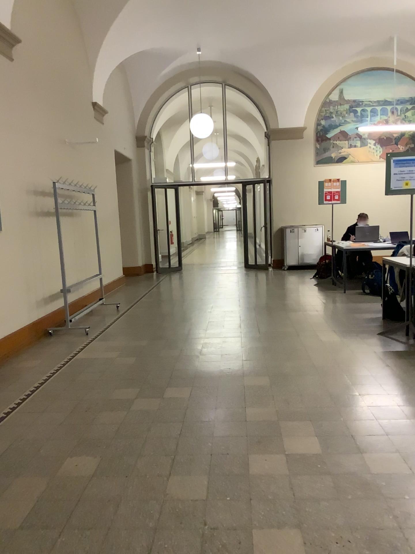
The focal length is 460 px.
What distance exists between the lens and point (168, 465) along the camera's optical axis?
7.86 ft

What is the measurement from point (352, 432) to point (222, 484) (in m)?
0.90

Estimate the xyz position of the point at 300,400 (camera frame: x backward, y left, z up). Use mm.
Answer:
(-3152, -645, -888)

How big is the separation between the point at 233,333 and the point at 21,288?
229 cm

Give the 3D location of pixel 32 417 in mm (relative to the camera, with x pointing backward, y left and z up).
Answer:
(-3051, 1158, -975)

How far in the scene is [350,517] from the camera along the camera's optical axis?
76.2 inches

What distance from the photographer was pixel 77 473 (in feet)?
7.70

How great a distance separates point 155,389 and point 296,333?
6.28 feet

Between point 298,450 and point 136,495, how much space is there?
2.95 ft

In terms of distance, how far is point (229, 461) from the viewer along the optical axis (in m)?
2.41

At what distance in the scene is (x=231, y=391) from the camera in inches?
133

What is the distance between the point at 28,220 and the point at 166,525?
385 cm

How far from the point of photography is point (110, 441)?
2.68 m

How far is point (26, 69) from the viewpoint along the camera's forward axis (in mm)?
4977

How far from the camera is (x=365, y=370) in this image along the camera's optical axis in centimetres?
367

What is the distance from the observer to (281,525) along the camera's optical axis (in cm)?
190

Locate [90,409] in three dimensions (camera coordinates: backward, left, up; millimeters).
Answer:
(-3148, 795, -946)

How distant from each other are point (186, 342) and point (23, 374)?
1.56 m
